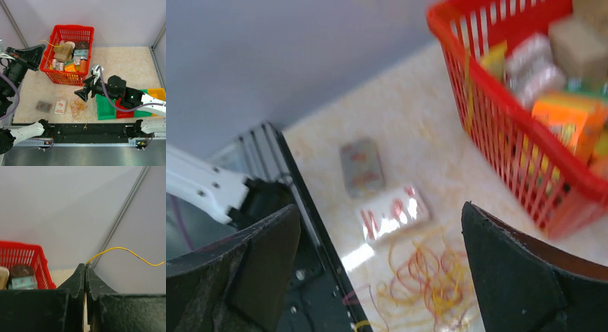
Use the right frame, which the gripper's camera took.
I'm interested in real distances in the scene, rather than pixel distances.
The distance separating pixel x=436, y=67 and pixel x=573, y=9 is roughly 286 mm.
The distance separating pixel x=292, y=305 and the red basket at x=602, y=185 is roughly 440 mm.
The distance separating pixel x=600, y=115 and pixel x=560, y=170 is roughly 188 mm.
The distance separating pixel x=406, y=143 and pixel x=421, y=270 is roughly 244 mm.
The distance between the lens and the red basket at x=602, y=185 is 216 mm.
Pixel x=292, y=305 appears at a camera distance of 458 mm.
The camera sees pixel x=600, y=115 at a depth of 372 mm.
